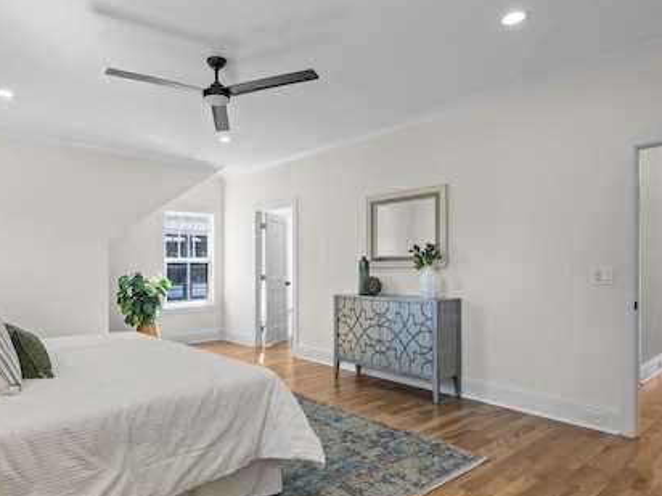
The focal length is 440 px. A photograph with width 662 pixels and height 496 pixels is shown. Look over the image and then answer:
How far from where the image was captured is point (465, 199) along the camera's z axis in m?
4.15

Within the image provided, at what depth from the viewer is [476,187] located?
4.09 meters

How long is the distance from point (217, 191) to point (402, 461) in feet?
16.6

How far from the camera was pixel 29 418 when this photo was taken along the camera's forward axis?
1.38 meters

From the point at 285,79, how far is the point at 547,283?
2.49 metres

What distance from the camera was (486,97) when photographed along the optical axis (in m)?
3.99

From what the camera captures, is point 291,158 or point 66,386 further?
point 291,158

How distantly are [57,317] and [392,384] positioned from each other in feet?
12.0

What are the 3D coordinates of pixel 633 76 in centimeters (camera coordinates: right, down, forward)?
(197, -112, 342)

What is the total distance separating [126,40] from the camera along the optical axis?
272cm

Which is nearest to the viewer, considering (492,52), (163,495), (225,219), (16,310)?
(163,495)

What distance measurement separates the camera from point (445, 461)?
2.67m

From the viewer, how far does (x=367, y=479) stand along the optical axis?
7.82 feet

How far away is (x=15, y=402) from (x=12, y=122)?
3621 millimetres

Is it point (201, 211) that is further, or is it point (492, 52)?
point (201, 211)

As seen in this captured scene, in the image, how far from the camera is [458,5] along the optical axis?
266cm

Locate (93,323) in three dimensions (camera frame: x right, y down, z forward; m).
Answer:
(-2.76, 0.88, 4.73)

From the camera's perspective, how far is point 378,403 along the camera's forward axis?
3.76 metres

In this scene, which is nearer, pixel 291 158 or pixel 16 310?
pixel 16 310

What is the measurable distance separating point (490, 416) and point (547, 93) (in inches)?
98.6

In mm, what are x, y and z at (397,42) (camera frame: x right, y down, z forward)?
(387, -1282, 3013)

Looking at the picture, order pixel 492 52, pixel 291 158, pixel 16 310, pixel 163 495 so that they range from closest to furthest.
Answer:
pixel 163 495
pixel 492 52
pixel 16 310
pixel 291 158

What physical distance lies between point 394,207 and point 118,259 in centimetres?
358
